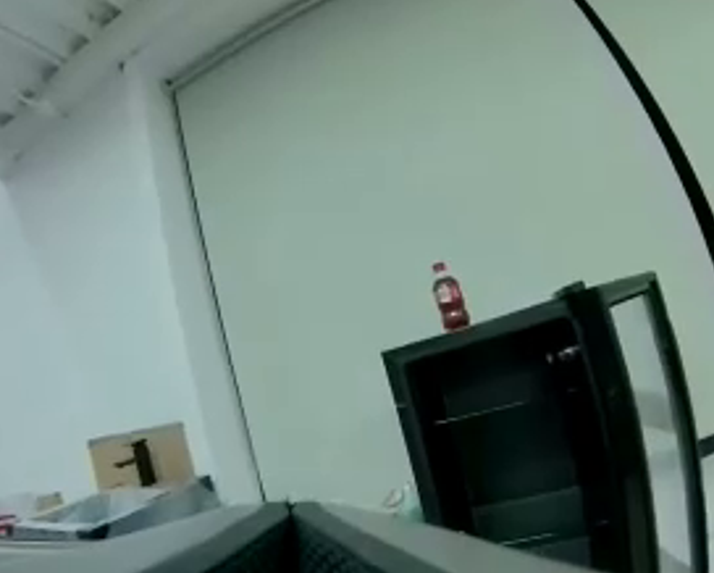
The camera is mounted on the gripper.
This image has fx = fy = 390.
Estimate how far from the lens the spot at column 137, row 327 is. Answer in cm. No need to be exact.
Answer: Approximately 142 centimetres.
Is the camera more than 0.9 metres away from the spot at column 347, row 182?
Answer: Yes.
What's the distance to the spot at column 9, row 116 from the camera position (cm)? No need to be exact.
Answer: Approximately 183 centimetres.
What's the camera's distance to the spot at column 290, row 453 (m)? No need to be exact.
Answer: Approximately 1.36 metres.
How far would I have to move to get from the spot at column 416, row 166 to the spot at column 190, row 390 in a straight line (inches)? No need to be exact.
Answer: Approximately 44 inches.
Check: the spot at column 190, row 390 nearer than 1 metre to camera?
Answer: No.
